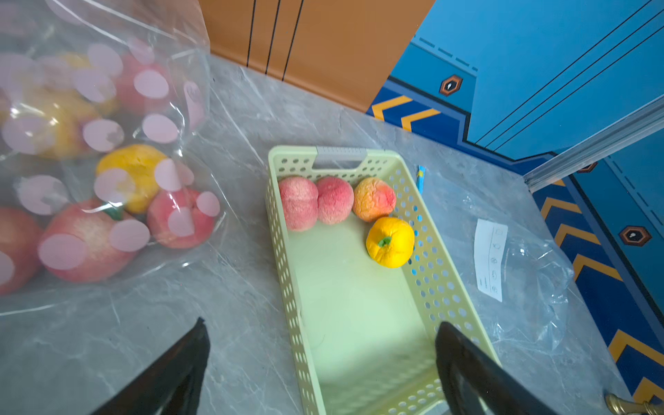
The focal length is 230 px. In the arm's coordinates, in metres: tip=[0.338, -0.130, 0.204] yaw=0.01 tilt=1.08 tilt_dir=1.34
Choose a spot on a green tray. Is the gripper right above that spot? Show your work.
Green tray: pixel (365, 313)
Spot straight below the gripper: (251, 350)
Gap right in the picture ≈ 0.138 m
Gap up in the picture ≈ 0.040 m
Picture right, in the arm's axes = (cos(yaw), sin(yaw)) = (cos(0.01), sin(0.01)) = (1.000, 0.010)
Picture up, in the arm's axes = (-sin(yaw), cos(yaw)) = (-0.010, 1.000)
Move = gap right × picture right + gap up × picture up = 0.138 × (1.000, 0.010) + 0.040 × (-0.010, 1.000) = (0.138, 0.041) m
Target = tip + move = (0.338, -0.130) + (0.138, 0.041) = (0.476, -0.089) m
Distance to move = √(0.138² + 0.041²) = 0.144 m
Lined up (within 0.02 m)? 0.144 ≥ 0.02, so no
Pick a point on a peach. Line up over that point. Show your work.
Peach: pixel (374, 203)
Spot straight below the gripper: (251, 350)
Gap right in the picture ≈ 0.137 m
Gap up in the picture ≈ 0.170 m
Picture right, in the arm's axes = (cos(yaw), sin(yaw)) = (cos(0.01), sin(0.01)) = (1.000, 0.010)
Picture up, in the arm's axes = (-sin(yaw), cos(yaw)) = (-0.010, 1.000)
Move = gap right × picture right + gap up × picture up = 0.137 × (1.000, 0.010) + 0.170 × (-0.010, 1.000) = (0.135, 0.171) m
Target = tip + move = (0.338, -0.130) + (0.135, 0.171) = (0.473, 0.041) m
Distance to move = √(0.135² + 0.171²) = 0.218 m
Lined up before the move (within 0.02 m)? 0.218 ≥ 0.02, so no
